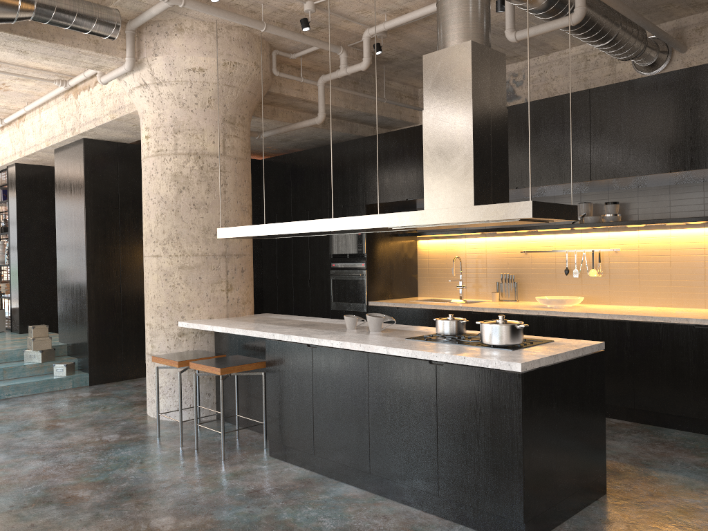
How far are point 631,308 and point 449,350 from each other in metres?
3.39

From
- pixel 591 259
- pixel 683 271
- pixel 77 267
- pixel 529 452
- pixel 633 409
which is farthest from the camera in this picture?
pixel 77 267

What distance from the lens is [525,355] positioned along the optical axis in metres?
3.35

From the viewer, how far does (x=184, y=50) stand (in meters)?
5.48

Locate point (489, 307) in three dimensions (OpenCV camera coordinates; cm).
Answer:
(144, 45, 655)

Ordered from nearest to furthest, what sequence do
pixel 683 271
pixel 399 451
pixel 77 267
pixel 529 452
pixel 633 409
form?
1. pixel 529 452
2. pixel 399 451
3. pixel 633 409
4. pixel 683 271
5. pixel 77 267

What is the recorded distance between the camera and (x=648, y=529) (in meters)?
3.33

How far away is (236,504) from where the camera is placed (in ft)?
12.4

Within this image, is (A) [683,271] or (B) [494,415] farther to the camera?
(A) [683,271]

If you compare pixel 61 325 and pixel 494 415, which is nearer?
pixel 494 415

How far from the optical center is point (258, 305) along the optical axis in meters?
9.24

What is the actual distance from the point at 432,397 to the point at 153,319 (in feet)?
10.9

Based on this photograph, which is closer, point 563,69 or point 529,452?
point 529,452

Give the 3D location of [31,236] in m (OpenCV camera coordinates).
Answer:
(-4.91, -0.44, 9.33)

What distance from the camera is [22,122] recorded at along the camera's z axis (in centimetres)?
864

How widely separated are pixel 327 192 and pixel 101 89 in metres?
3.00

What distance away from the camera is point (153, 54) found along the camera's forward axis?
5497 mm

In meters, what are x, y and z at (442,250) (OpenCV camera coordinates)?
(1.17, -0.20, 8.13)

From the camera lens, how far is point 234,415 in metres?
5.13

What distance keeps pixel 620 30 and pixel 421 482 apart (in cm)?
414

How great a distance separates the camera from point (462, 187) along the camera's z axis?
3.70 m

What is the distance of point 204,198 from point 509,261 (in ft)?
12.2

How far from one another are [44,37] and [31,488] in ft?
11.5
